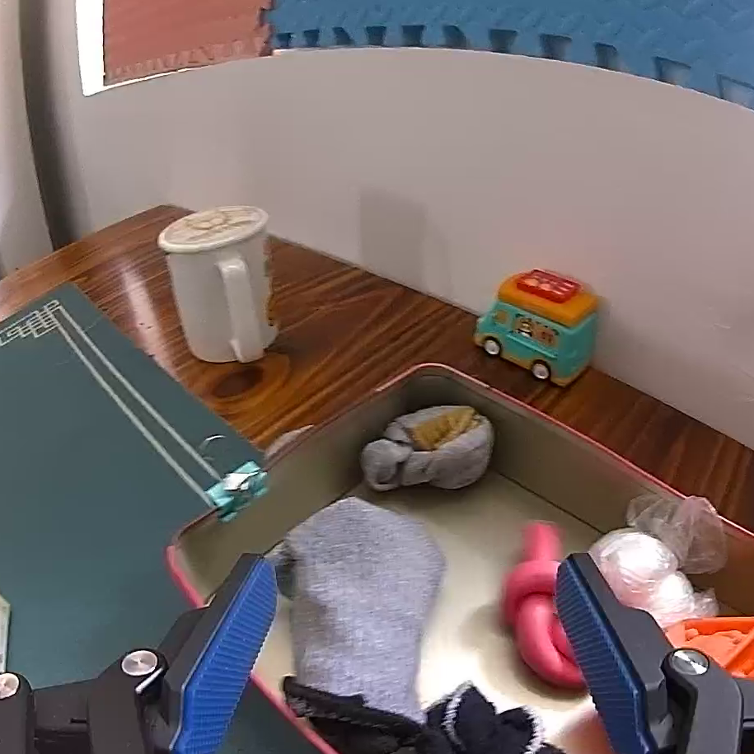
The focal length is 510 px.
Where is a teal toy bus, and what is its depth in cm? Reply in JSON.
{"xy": [536, 326], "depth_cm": 34.5}
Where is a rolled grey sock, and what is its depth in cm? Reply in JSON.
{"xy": [429, 458], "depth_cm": 25.5}
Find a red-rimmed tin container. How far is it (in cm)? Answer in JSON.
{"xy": [587, 473], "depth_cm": 24.2}
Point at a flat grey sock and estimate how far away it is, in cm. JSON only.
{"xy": [367, 590], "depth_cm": 17.0}
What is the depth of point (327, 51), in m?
0.373
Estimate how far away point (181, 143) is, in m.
0.602
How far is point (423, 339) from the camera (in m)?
0.399
